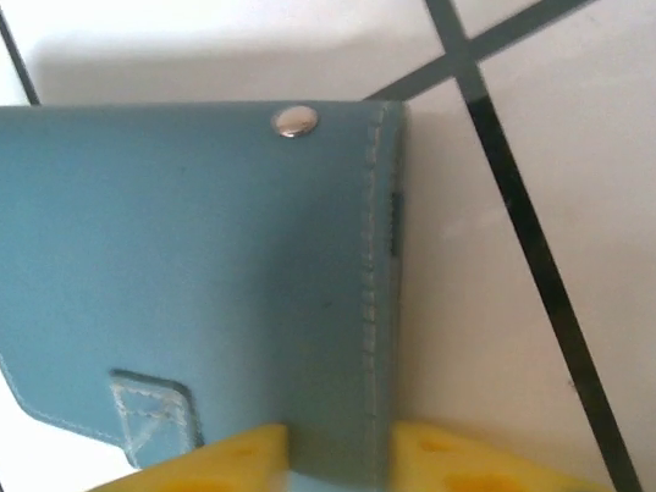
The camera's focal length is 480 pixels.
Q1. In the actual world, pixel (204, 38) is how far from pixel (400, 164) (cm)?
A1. 5.2 centimeters

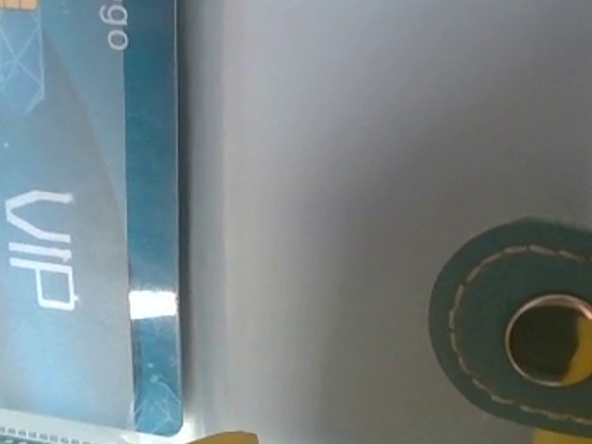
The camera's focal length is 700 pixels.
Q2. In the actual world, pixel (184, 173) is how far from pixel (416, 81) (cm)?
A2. 4.0 centimeters

